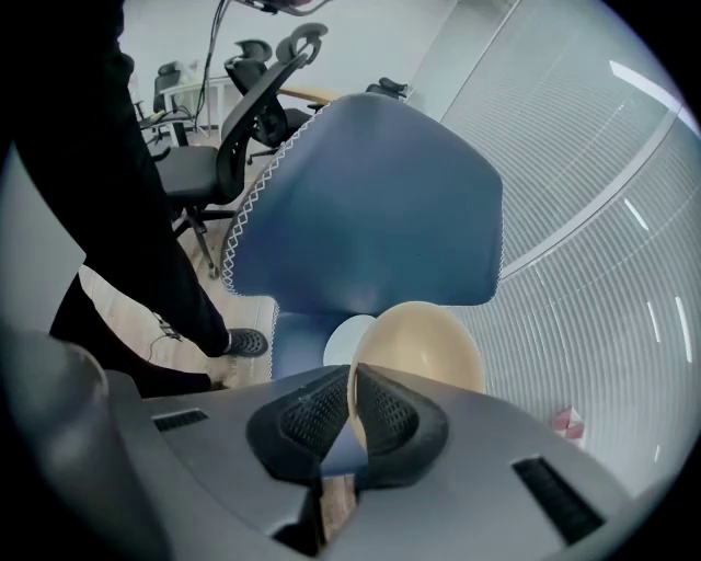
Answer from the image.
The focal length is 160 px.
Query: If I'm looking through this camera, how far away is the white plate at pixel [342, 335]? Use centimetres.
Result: About 38.7 cm
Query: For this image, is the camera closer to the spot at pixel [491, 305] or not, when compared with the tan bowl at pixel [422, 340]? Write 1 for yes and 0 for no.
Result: 0
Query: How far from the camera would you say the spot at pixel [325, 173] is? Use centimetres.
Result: About 14.8 cm
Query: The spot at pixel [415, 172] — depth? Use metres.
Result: About 0.166 m
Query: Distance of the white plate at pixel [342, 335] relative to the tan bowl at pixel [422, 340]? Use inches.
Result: About 10.8 in
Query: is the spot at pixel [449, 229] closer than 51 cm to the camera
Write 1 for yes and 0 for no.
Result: 1
